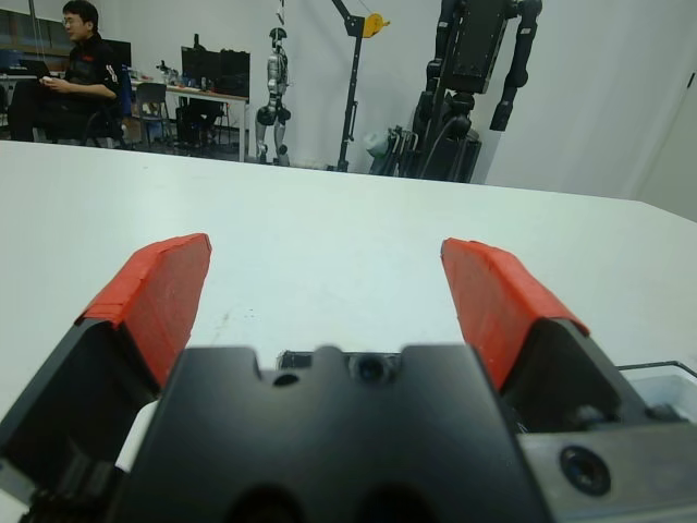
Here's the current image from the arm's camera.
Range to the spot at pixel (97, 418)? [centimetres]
7.1 cm.
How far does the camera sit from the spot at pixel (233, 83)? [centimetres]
308.7 cm.
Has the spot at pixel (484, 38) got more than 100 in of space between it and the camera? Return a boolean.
False
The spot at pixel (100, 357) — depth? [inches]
2.9 in.
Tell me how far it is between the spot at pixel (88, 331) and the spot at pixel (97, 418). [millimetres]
19 mm.
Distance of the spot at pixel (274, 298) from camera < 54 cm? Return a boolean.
True
